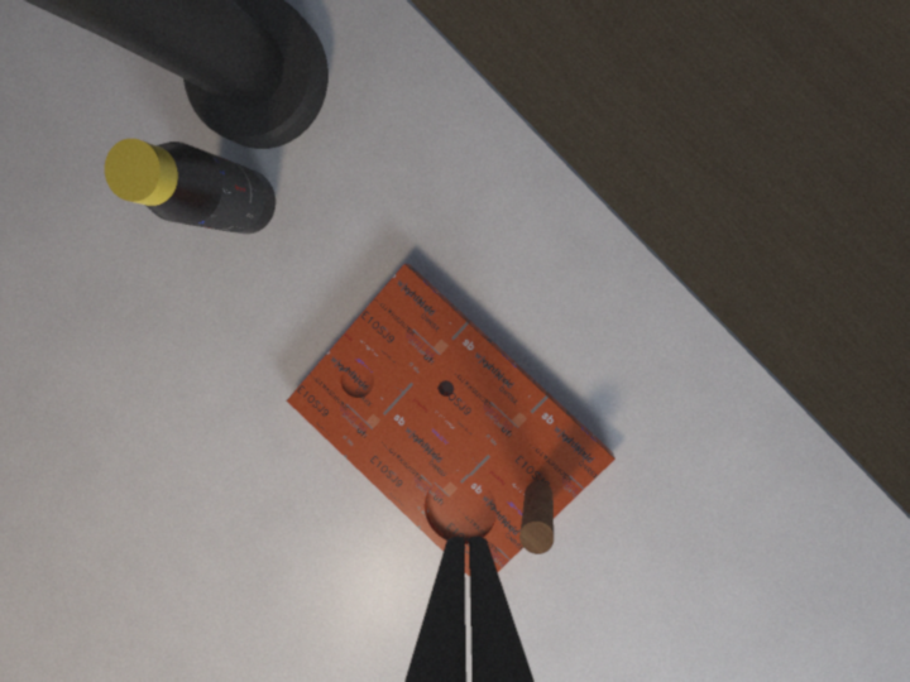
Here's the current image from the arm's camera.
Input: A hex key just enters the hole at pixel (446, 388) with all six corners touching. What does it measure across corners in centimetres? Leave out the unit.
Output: 1.0
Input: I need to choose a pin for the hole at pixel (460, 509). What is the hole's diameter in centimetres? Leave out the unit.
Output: 4.6
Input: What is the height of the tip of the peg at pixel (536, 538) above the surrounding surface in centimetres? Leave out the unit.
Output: 6.1
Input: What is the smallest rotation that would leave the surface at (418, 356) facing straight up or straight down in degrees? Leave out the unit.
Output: 0
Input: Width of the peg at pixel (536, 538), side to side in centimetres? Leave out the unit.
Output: 1.8
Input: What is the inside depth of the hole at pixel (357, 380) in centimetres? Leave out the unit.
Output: 0.3
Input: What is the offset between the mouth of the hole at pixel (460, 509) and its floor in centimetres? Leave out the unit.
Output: 0.6
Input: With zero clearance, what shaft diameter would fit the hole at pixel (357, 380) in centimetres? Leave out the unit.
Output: 2.2
